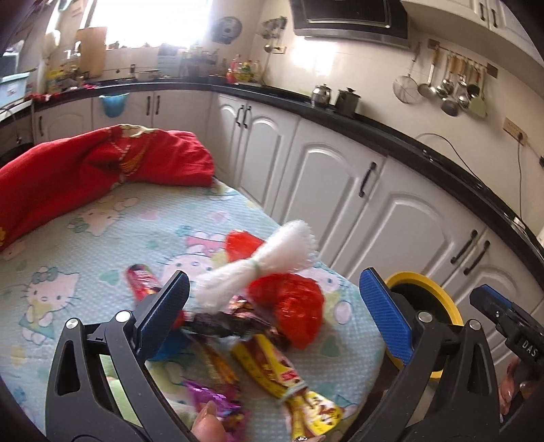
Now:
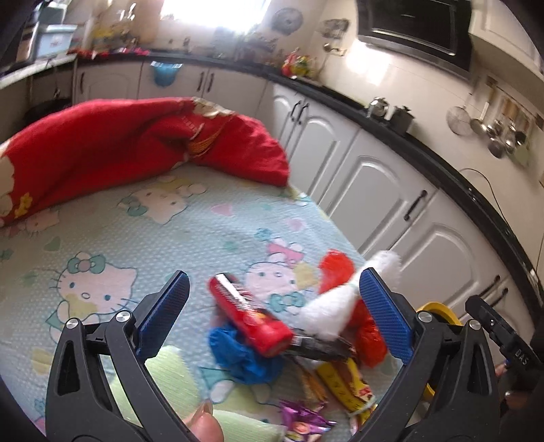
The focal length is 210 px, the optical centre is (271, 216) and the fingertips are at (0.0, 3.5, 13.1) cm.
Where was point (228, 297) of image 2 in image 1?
[138, 286]
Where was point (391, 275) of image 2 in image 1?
[300, 246]
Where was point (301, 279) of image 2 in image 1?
[219, 266]
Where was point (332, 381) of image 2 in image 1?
[247, 364]
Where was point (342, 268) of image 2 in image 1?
[243, 246]
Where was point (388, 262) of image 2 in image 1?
[292, 232]
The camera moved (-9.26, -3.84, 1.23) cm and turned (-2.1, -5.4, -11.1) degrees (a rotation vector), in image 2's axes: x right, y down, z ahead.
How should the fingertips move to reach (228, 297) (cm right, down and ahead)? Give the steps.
Match in image 1: (138, 286)
Lens distortion: too large to triangulate
Depth by eye ≈ 17.4 cm
Right of the camera ≈ -3.8 cm
Down from the camera ≈ 7.2 cm
From the fingertips = (right, down, depth) − fingertips = (-3.8, 7.2, 17.4) − (0.0, 3.5, 13.1) = (-3.8, 3.7, 4.3) cm
Between the fingers? no
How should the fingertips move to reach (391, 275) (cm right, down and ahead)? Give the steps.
Match in image 1: (300, 246)
Lens distortion: too large to triangulate
Depth by eye ≈ 20.6 cm
Right of the camera ≈ 13.7 cm
Down from the camera ≈ 6.8 cm
From the fingertips = (right, down, depth) − fingertips = (13.7, 6.8, 20.6) − (0.0, 3.5, 13.1) = (13.7, 3.3, 7.5) cm
Between the fingers? no
